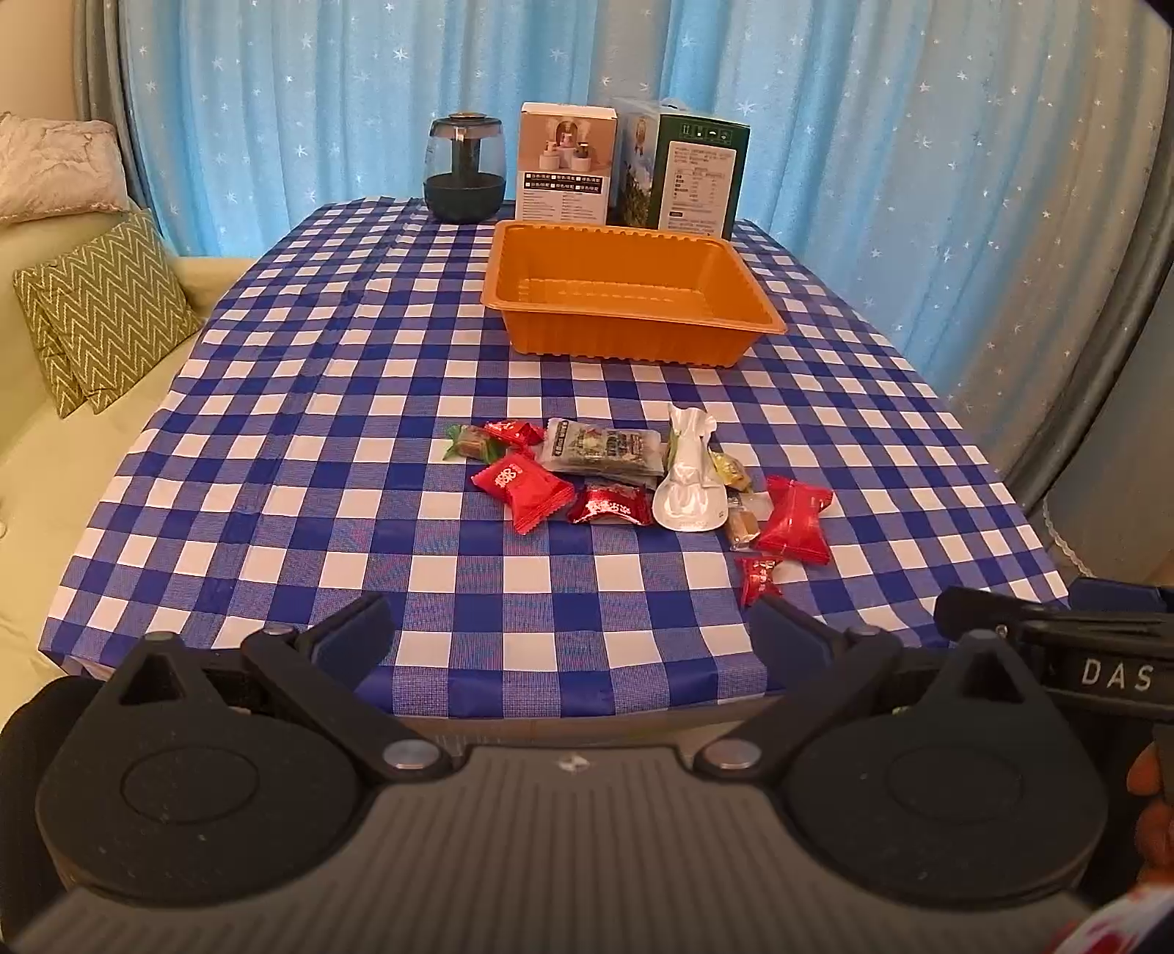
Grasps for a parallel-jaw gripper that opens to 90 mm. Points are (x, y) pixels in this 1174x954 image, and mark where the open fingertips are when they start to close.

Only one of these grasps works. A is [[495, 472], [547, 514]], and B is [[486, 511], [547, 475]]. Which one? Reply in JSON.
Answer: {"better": "B", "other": "too_narrow"}

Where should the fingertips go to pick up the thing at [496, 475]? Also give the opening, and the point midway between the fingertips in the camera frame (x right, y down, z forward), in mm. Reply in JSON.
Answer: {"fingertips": [[481, 461], [565, 528]], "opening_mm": 82, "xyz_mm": [-34, 19, 363]}

